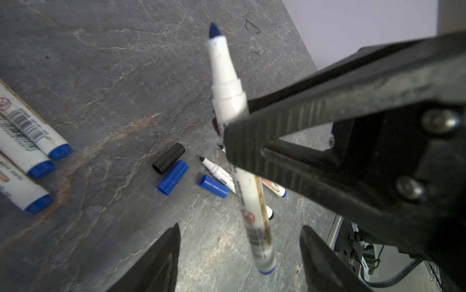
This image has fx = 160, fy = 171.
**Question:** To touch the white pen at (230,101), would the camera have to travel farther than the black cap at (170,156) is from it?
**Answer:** no

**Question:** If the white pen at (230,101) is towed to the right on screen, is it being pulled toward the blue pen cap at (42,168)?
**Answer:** no

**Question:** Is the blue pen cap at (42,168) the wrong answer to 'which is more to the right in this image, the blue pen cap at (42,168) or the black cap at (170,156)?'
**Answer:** yes

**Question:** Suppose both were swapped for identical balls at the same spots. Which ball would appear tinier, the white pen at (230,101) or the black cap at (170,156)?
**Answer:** the black cap

